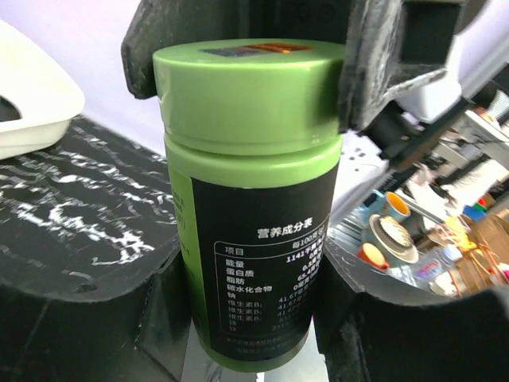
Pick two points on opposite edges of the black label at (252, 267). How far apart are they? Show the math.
Physical size ≈ 3.6 cm
Opposite edges: (202, 272), (320, 261)
Size in pixels = √((320 − 202)² + (272 − 261)²) = 119 px
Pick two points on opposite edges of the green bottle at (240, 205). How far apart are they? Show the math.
Physical size ≈ 4.4 cm
Opposite edges: (175, 205), (330, 205)
Size in pixels = 330 − 175 = 155 px
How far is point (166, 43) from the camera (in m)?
0.085
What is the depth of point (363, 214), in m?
0.941
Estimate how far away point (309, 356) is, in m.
0.521
